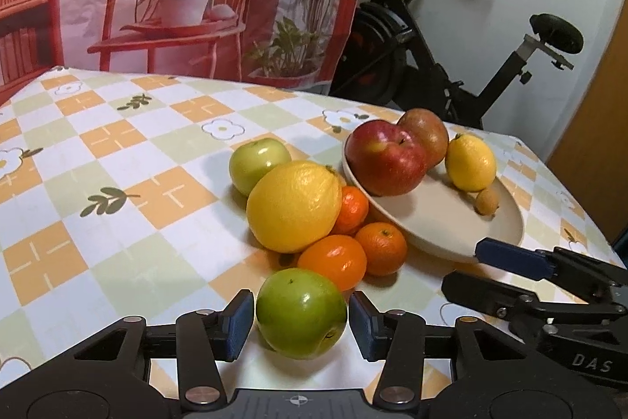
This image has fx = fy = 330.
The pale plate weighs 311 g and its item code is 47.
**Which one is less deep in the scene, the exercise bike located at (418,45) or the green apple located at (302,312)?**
the green apple

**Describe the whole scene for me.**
Several round fruits in green, yellow, orange and red sit on a table with a checked, flowery cloth, some of them on a pale plate. A black gripper is at the front with a green fruit between its jaws, and another black gripper is at the right. Behind the table there is a reddish picture and black exercise equipment.

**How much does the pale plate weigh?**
The pale plate weighs 311 g.

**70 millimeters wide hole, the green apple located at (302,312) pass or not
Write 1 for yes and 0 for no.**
1

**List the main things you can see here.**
Fruit, a plate, a patterned tablecloth, black grippers, an exercise bike

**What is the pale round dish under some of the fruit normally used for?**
It is normally used for holding or serving food.

